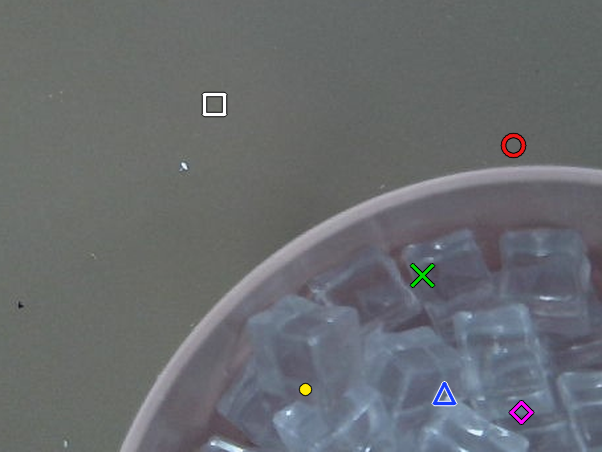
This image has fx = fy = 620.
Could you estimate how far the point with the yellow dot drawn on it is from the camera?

16.3 centimetres

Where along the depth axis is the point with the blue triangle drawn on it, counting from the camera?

16.9 centimetres

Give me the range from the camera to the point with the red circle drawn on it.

24.0 centimetres

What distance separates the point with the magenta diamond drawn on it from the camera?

16.9 centimetres

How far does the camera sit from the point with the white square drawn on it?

24.0 centimetres

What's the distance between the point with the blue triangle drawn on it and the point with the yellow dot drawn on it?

3.8 centimetres

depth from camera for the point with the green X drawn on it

17.6 centimetres

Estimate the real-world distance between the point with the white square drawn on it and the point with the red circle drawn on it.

11.7 centimetres

